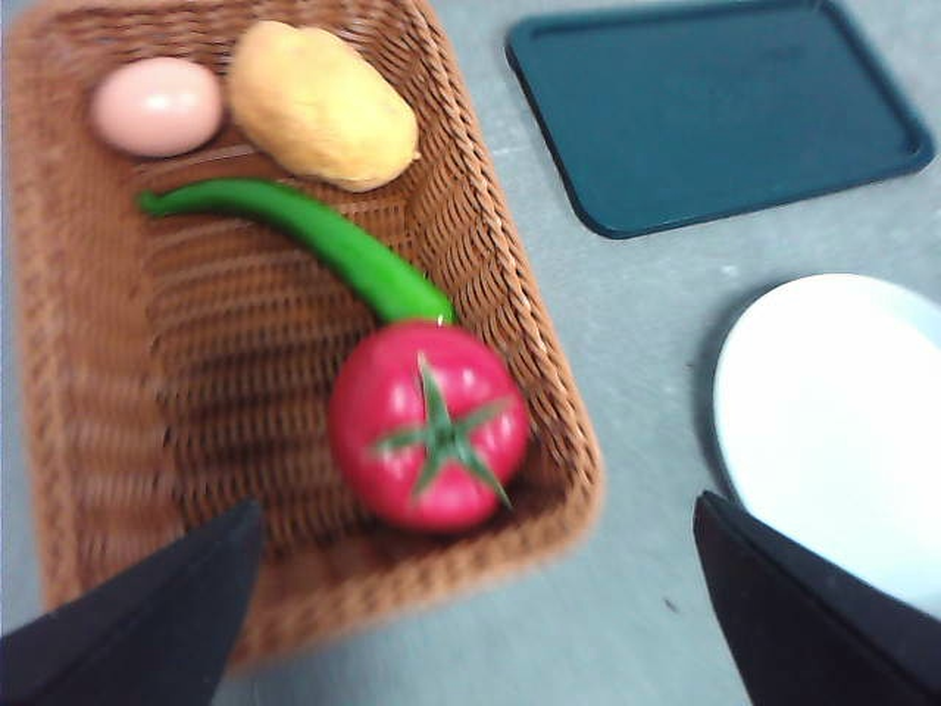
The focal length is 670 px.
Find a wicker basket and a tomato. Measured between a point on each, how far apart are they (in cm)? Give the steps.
Wicker basket: at (66, 443), depth ≈ 23.2 cm
Tomato: at (430, 427), depth ≈ 24.1 cm
Offset across the image ≈ 12.5 cm
Depth offset = 24.1 − 23.2 = 0.9 cm
Total distance = √(offset across the image² + depth offset²) = √(12.5² + 0.9²) = 12.5 cm
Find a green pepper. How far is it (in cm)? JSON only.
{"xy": [318, 243], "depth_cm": 30.8}
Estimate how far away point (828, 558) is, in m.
0.33
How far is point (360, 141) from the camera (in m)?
0.31
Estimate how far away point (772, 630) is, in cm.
9.5
